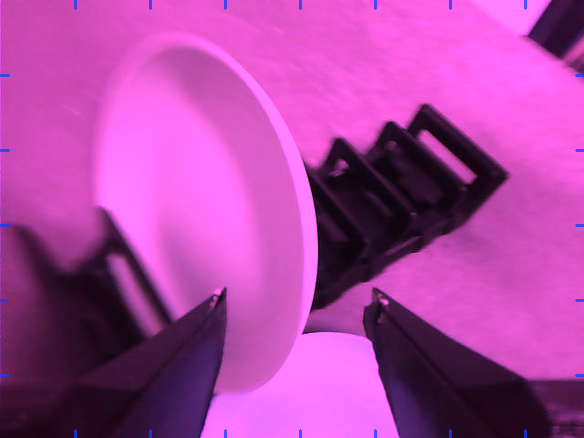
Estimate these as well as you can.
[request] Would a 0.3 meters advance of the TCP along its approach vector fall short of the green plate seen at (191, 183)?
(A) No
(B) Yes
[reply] (A)
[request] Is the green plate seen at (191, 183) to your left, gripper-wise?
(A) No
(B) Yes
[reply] (B)
